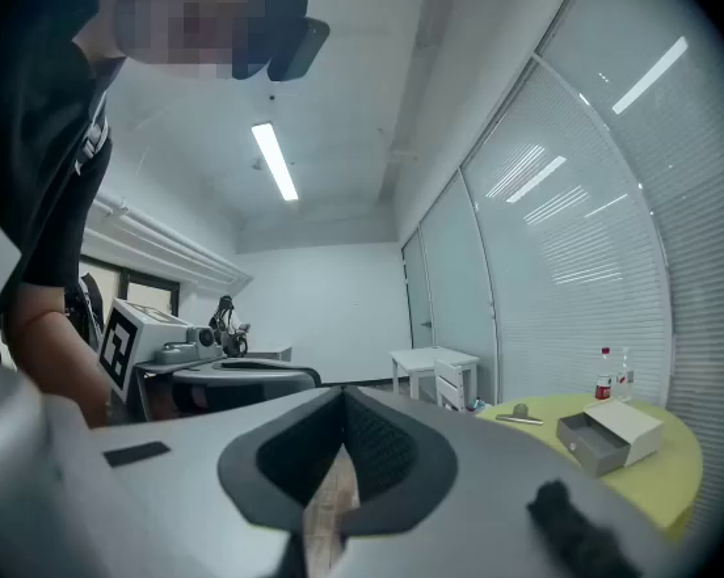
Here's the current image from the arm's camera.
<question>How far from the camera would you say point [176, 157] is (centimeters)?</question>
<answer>164.8 cm.</answer>
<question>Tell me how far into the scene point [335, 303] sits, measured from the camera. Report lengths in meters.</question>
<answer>3.405 m.</answer>
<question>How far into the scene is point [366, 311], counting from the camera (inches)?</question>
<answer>134.8 in.</answer>
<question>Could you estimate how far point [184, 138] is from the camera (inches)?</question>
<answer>60.0 in.</answer>
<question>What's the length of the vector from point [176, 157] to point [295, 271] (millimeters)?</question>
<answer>2584 mm.</answer>
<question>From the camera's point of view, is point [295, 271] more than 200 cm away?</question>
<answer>Yes.</answer>
